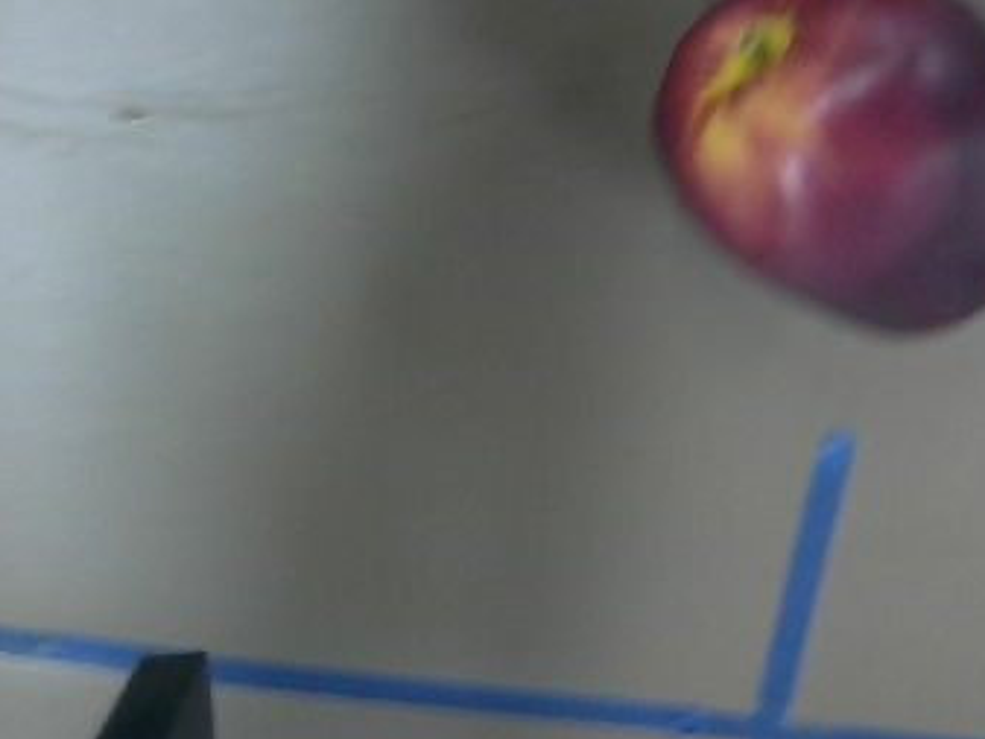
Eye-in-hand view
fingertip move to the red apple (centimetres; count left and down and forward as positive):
-5.7, -5.5, 12.9
